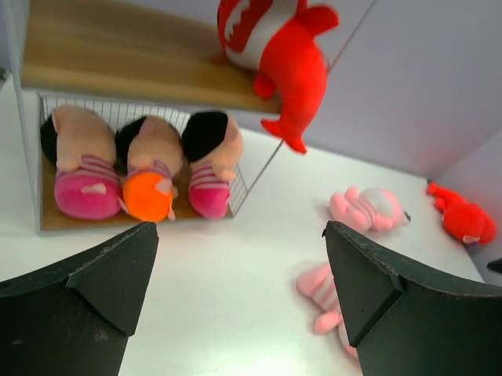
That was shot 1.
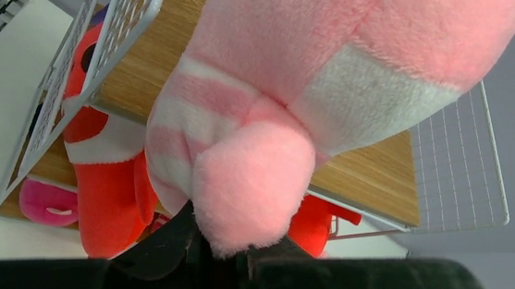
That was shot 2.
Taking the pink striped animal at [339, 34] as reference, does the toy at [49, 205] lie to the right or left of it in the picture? left
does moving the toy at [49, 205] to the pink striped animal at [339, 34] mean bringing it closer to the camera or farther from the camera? closer
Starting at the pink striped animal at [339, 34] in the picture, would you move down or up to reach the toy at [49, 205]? down
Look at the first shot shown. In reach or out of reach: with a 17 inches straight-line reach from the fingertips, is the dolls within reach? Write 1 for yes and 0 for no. 1
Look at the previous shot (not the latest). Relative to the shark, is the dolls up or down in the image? down
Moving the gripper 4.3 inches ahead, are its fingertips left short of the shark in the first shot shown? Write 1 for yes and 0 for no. 1
